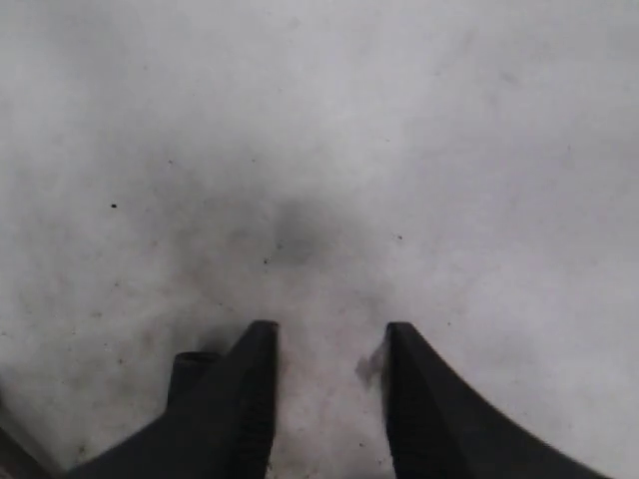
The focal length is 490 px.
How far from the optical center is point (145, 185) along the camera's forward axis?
0.578ft

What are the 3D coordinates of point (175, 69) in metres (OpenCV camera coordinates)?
(-0.053, -0.054, 0.181)

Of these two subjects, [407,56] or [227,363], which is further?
[407,56]

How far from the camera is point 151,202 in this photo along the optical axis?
0.575ft

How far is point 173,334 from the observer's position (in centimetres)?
16.9

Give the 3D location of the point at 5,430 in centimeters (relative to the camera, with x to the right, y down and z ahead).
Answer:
(-10.4, 7.1, 16.5)

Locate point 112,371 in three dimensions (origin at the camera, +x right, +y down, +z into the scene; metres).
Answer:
(-0.071, 0.052, 0.168)

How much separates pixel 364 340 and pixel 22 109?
14.9 centimetres

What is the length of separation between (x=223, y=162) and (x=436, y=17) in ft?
0.303

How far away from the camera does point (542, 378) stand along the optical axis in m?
0.159

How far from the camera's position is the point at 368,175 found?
172 mm

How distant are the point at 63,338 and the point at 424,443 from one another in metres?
0.139

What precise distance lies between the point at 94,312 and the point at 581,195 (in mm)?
170

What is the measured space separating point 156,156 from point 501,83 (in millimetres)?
125

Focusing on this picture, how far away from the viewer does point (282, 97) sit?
17.7 cm

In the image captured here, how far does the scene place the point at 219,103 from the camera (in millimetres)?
178

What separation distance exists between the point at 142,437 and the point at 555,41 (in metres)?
0.175

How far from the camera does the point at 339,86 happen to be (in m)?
0.177

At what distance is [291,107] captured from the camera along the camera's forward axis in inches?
6.96
